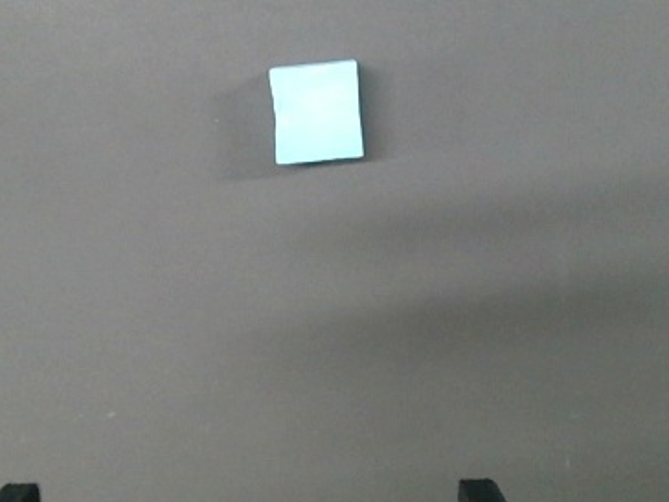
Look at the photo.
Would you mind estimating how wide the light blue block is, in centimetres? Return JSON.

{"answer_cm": 5.4}

